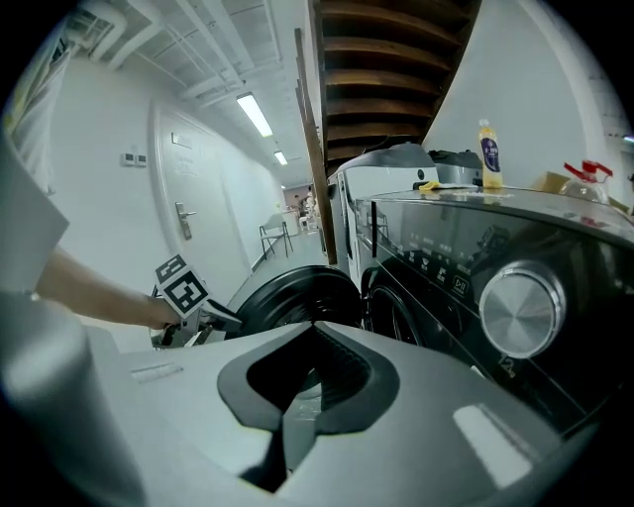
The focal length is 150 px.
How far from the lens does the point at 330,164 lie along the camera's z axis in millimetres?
1567

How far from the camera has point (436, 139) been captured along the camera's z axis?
40.97 inches

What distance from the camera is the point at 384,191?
61.2 cm

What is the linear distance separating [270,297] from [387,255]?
232 millimetres

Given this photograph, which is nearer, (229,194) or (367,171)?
(367,171)

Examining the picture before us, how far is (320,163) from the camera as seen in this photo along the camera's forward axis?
152.2 cm

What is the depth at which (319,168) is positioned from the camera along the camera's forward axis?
154.2 centimetres

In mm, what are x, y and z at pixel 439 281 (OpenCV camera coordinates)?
(138, 34, 139)

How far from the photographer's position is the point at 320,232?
6.747ft

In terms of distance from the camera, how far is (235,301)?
1582 millimetres

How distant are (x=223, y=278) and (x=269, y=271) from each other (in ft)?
2.37

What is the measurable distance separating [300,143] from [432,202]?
3929 mm

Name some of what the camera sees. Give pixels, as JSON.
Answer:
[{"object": "control knob", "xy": [521, 307]}]

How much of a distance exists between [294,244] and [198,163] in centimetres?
227.9

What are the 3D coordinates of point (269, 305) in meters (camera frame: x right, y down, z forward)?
(-0.087, 0.102, 0.268)

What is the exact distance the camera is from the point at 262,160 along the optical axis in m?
3.27

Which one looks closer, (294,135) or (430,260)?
(430,260)

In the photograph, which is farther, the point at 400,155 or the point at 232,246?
the point at 232,246
